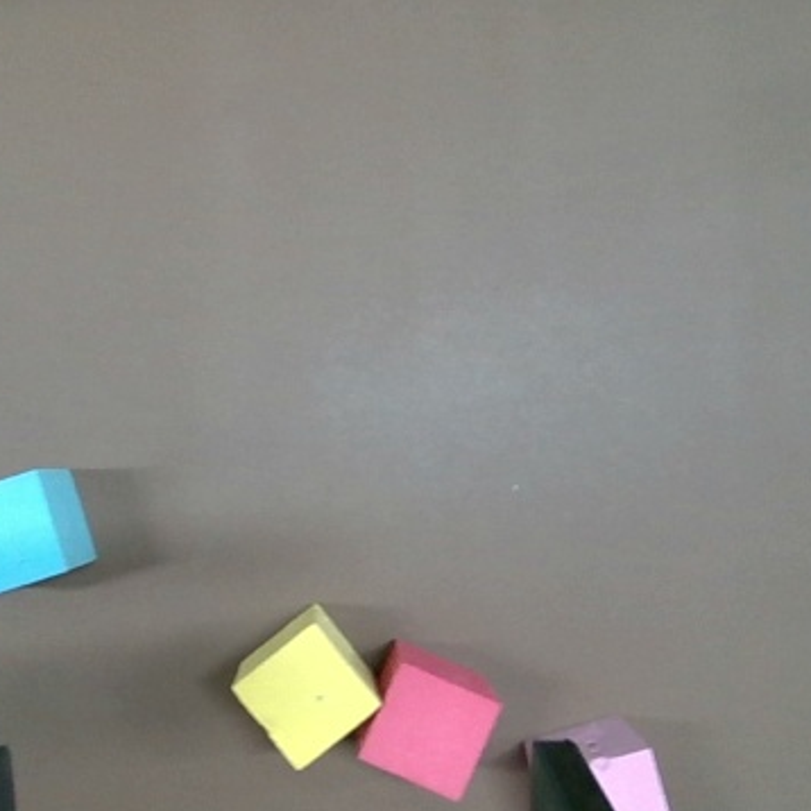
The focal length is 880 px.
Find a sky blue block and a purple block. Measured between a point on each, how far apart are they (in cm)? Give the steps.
Sky blue block: at (19, 531), depth ≈ 47.9 cm
Purple block: at (617, 753), depth ≈ 47.9 cm
Offset across the image ≈ 35.0 cm
Depth offset = 47.9 - 47.9 = 0.0 cm
Total distance = sqrt(offset across the image^2 + depth offset^2) = sqrt(35.0^2 + 0.0^2) = 35.0 cm
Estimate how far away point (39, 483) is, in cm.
48.0
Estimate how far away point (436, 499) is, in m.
0.538
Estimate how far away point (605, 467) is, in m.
0.537
